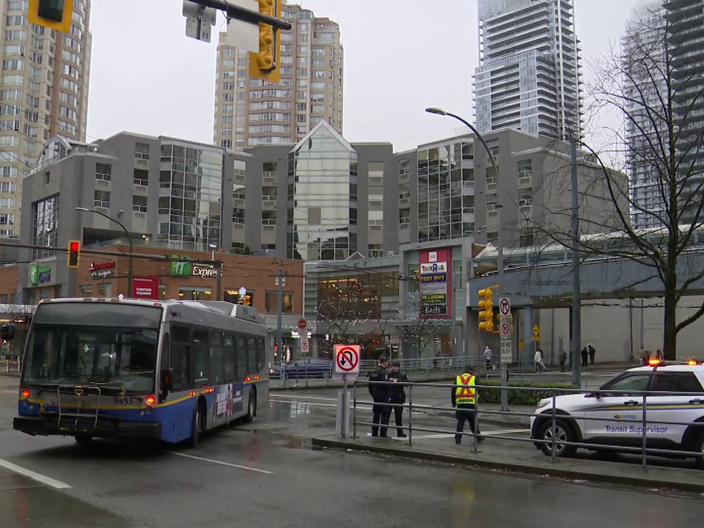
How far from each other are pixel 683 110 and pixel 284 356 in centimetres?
5093

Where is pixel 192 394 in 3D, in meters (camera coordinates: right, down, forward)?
(-3.16, 2.60, 14.20)

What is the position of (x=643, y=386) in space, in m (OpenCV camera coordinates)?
(5.15, 2.17, 12.55)

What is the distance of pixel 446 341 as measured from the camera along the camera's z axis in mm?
55420

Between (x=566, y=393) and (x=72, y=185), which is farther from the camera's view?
(x=72, y=185)

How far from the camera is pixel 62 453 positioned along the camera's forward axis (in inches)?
504

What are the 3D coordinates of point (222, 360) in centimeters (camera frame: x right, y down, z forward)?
(-299, 223, 1655)

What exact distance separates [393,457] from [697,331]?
52821mm

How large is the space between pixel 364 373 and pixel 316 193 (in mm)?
35357

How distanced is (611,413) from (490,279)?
34.0 m

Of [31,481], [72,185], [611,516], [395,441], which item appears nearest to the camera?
[611,516]

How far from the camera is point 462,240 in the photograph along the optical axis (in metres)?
54.3

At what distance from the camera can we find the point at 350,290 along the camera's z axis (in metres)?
60.4

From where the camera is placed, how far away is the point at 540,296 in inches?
1351

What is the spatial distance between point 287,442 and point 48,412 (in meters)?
5.17

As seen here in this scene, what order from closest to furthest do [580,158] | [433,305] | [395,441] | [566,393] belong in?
[566,393], [395,441], [580,158], [433,305]

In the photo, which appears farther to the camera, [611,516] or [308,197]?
[308,197]

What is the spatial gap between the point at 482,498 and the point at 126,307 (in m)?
7.23

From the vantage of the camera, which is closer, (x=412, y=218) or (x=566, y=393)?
(x=566, y=393)

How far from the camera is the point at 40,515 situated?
26.1 ft

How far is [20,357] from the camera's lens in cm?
4951

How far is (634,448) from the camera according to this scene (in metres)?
11.3

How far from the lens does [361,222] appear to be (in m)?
75.9
